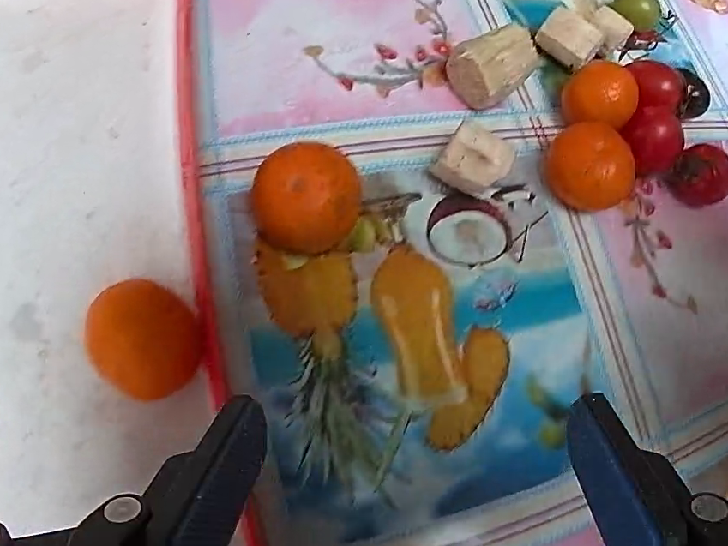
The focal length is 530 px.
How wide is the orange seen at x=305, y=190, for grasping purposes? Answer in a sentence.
In reality, the orange seen at x=305, y=190 is 3.5 centimetres wide.
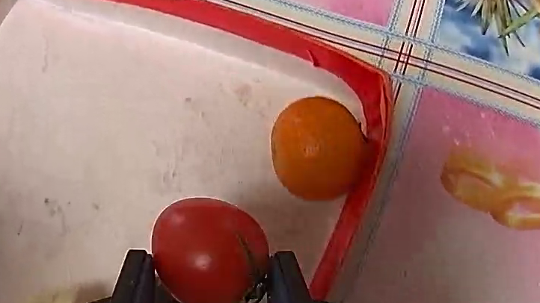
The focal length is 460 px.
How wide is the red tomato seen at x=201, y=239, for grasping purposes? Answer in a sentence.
In reality, the red tomato seen at x=201, y=239 is 3.0 centimetres wide.
